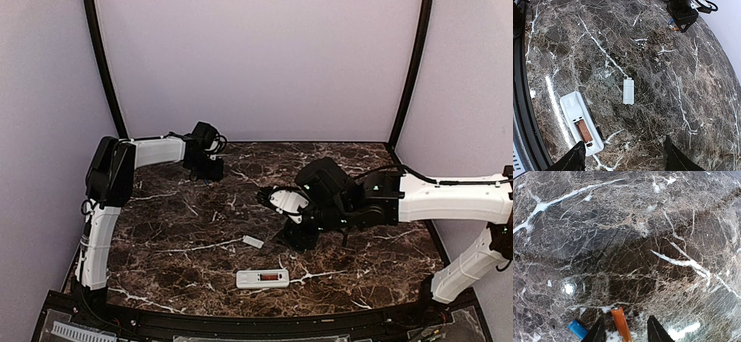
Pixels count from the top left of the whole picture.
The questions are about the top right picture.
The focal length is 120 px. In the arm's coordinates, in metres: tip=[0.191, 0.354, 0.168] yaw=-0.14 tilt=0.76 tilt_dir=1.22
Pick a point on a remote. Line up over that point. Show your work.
Remote: pixel (571, 107)
Going straight down, the gripper lands at: (609, 132)
Offset right in the image ≈ -0.076 m
Offset up in the image ≈ 0.048 m
Image right, in the arm's axes = (cos(yaw), sin(yaw)) = (cos(-0.14), sin(-0.14)) = (0.990, -0.140)
Image up, in the arm's axes = (-sin(yaw), cos(yaw)) = (0.140, 0.990)
Move = offset right × image right + offset up × image up = -0.076 × (0.990, -0.140) + 0.048 × (0.140, 0.990) = (-0.069, 0.058) m
Target = tip + move = (0.191, 0.354) + (-0.069, 0.058) = (0.122, 0.412) m
Distance to move = √((-0.069)² + 0.058²) = 0.090 m
Already lined up (within 0.02 m)? 0.090 ≥ 0.02, so no
